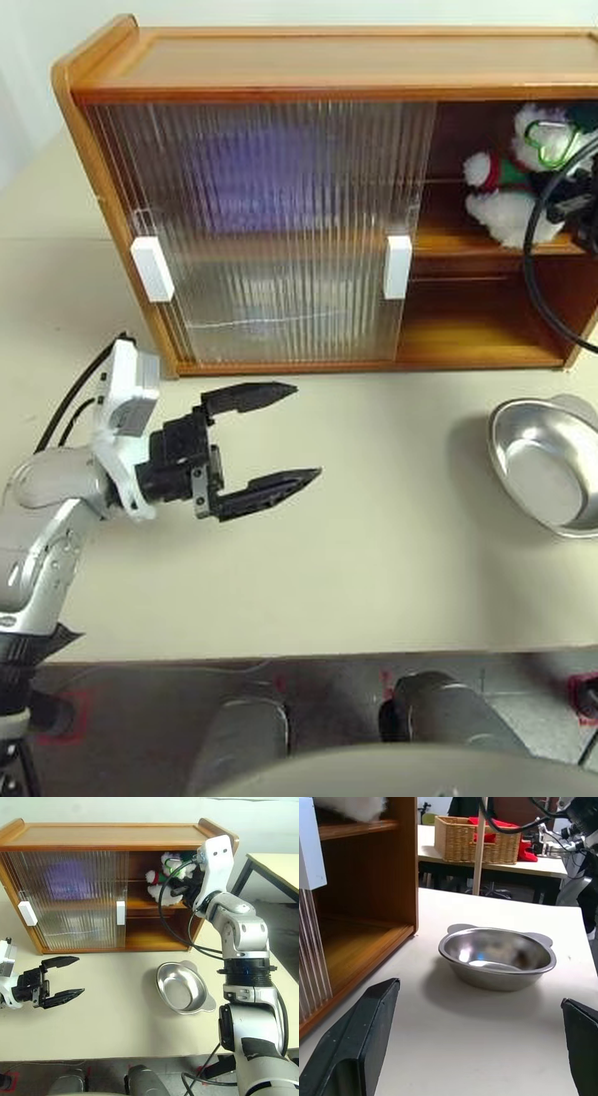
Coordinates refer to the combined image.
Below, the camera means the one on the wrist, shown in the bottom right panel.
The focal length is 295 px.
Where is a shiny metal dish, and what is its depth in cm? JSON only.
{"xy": [497, 956], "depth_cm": 40.8}
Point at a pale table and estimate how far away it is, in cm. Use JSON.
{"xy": [478, 1050], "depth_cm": 26.7}
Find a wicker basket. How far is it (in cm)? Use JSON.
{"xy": [472, 837], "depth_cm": 97.1}
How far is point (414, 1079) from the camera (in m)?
0.233
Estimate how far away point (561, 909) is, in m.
0.648
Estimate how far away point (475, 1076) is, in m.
0.241
